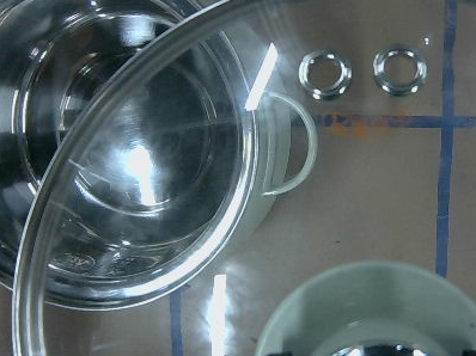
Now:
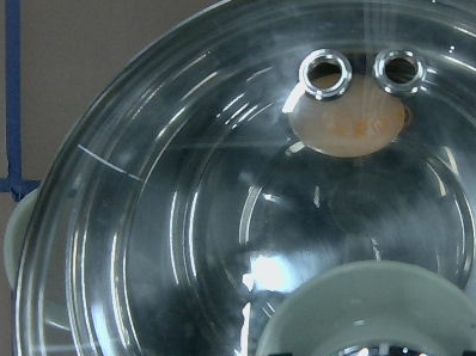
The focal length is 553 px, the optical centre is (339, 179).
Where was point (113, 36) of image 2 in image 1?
out of view
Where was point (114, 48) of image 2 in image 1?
out of view
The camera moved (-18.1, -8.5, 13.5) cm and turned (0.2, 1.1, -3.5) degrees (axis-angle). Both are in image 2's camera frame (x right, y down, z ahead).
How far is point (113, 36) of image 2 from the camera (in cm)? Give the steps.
Match in image 1: out of view, so can't triangulate
Depth by eye ≈ 34.7 cm
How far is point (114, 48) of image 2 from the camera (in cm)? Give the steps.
Match in image 1: out of view, so can't triangulate
Depth by eye ≈ 34.8 cm
